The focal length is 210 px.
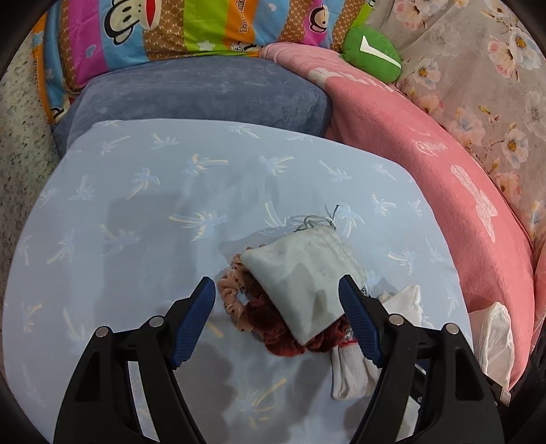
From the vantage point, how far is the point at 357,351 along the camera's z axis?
14.6cm

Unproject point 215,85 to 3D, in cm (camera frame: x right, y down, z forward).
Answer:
(-14.9, -32.8, 40.8)

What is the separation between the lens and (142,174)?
212 mm

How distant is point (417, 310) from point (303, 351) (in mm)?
128

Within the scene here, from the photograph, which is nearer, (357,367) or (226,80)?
(357,367)

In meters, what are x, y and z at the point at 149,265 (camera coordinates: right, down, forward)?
(-0.114, 0.038, 0.159)

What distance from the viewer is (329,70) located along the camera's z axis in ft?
1.803

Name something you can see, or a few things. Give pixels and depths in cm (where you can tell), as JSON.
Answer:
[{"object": "blue-grey cushion", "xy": [205, 92], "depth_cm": 37.6}, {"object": "grey drawstring pouch", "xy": [304, 277], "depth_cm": 14.1}, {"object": "pink blanket", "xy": [427, 143], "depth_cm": 41.1}, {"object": "green cushion", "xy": [372, 51]}, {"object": "light blue cushion", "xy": [137, 212], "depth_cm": 18.3}, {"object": "white bin bag", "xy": [495, 335]}]

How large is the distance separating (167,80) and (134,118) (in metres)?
0.183

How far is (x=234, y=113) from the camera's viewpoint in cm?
42.8

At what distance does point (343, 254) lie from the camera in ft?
0.564

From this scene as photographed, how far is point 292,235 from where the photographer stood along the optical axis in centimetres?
16.1

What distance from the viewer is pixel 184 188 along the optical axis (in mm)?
214

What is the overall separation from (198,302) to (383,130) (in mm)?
535

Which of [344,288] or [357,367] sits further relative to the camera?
[357,367]

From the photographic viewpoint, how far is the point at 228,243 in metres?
0.192

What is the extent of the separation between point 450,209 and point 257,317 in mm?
456

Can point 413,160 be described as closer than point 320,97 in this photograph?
Yes
